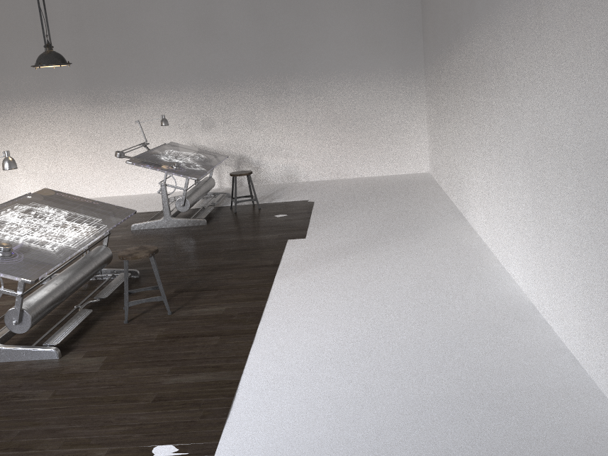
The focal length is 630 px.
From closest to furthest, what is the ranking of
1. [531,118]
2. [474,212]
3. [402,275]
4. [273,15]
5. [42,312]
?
[531,118], [42,312], [402,275], [474,212], [273,15]

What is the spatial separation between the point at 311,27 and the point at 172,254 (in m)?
4.87

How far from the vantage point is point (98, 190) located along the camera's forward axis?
10755 mm

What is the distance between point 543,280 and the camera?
4268 mm

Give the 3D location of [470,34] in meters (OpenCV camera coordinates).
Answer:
(1.63, -1.90, 6.02)

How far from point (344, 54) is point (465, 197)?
3.91m

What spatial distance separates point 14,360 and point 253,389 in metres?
1.85

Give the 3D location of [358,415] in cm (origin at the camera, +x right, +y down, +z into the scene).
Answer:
(29, 100, 337)

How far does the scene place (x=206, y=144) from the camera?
34.2 ft

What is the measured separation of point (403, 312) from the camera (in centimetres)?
467

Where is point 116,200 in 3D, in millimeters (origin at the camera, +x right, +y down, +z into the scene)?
(-3076, -463, 10380)

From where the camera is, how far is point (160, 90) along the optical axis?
10.3 m

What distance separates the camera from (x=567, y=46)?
3.42 metres

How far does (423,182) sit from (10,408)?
692 centimetres

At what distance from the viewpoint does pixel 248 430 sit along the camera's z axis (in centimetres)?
334

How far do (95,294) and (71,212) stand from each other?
770 mm

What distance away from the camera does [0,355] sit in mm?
4468

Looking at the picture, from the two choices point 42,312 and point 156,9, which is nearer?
point 42,312

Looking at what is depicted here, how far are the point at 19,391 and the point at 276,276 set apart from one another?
2.38 metres

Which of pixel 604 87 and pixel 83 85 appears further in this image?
pixel 83 85

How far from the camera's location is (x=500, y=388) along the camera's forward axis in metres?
3.50

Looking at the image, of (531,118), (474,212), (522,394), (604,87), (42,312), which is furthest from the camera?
(474,212)

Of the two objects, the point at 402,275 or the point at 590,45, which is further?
the point at 402,275
